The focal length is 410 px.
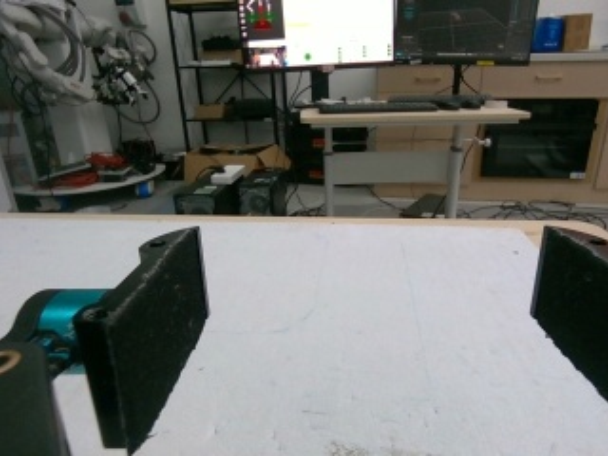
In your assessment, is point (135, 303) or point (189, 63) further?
point (189, 63)

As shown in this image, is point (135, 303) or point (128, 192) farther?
point (128, 192)

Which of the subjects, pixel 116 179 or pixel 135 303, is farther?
pixel 116 179

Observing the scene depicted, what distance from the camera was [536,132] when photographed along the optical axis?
2.416m

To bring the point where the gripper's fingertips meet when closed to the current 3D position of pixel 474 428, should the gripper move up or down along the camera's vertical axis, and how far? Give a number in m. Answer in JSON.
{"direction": "down", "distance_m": 0.089}

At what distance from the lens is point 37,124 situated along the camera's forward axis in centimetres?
285.7

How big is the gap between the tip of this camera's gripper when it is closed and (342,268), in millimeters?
241

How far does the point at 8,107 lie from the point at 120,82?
0.686 m

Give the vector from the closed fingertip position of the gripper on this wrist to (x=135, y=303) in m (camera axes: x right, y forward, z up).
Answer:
(-0.043, -0.041, -0.006)

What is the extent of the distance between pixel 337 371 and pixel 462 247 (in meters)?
0.203

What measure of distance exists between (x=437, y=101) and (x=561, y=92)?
3.904 feet

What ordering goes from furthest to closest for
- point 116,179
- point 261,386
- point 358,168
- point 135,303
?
point 116,179
point 358,168
point 261,386
point 135,303

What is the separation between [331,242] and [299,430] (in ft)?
0.726

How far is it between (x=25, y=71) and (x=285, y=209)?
1.747m

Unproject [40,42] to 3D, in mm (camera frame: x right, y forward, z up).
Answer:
(-1624, 2630, 1148)

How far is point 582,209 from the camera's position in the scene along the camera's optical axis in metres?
2.417

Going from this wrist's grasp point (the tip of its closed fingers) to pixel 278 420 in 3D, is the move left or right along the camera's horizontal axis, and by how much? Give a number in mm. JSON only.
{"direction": "left", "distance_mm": 27}

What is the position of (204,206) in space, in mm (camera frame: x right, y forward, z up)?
(-387, 1644, 85)

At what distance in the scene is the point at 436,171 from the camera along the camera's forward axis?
1916 millimetres

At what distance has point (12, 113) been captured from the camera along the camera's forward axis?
8.840ft

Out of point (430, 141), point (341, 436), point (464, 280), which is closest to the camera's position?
point (341, 436)

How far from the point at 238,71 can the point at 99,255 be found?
3.186m

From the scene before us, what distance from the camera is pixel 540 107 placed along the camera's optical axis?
2364mm

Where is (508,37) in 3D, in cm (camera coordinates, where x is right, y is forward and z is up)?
(81.9, 160.0, 76.5)

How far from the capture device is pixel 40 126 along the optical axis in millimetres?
2869

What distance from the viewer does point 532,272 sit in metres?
0.328

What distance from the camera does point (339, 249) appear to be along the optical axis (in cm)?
38.5
